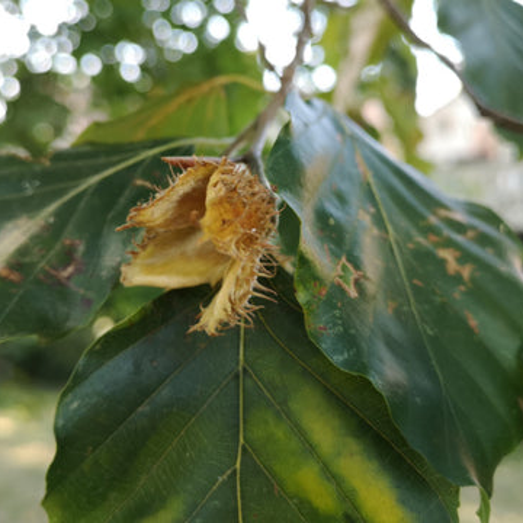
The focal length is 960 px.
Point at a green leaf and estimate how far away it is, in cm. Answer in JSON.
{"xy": [407, 291], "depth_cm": 14.6}
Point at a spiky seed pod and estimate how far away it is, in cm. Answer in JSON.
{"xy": [207, 238], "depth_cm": 13.9}
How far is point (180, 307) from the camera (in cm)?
14.8
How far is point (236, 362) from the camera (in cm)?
14.7
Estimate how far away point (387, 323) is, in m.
0.140
